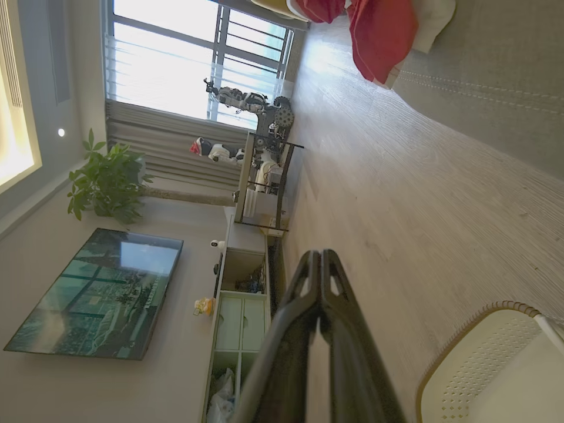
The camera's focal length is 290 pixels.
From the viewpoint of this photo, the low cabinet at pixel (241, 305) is 198.3 centimeters away.
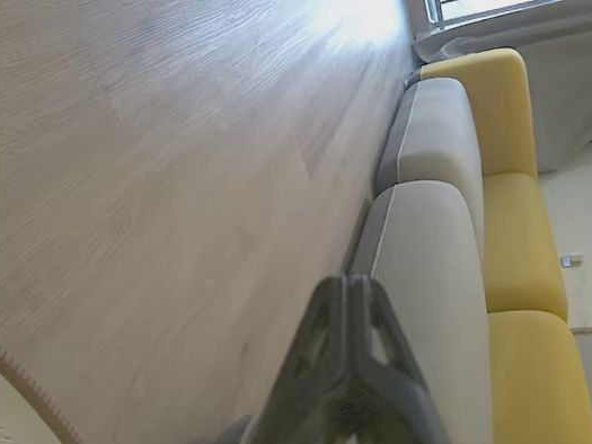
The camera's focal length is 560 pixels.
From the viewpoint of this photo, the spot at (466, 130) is 239.7 centimeters away.
